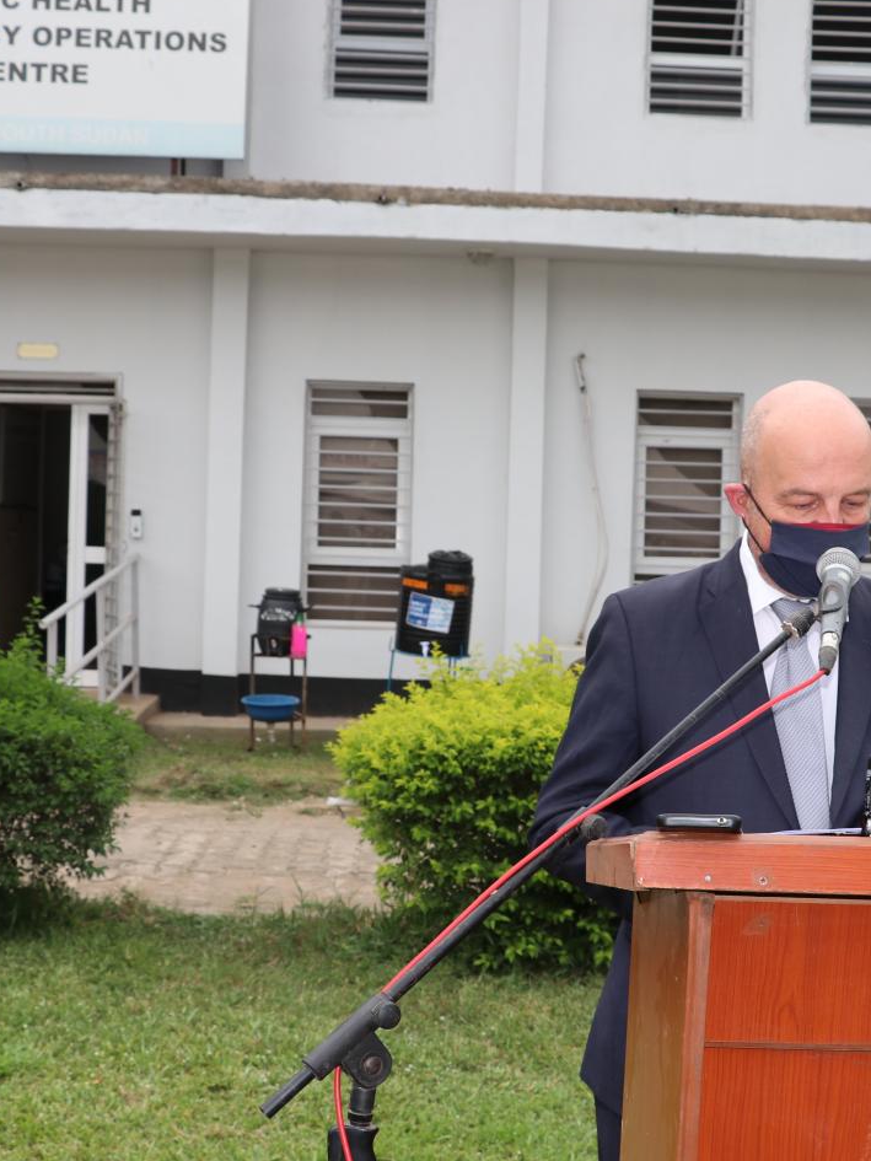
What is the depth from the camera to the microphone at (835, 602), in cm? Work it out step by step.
Edge pixels: (834, 547), (832, 672)
True size across the line of sight ≈ 16.6 cm
Size in pixels = sqrt((834 - 832)^2 + (672 - 547)^2) = 125 px
Focal length ≈ 1730 px
Depth = focal length * true size / size in pixels = 1730 * 16.6 / 125 = 229.7 cm
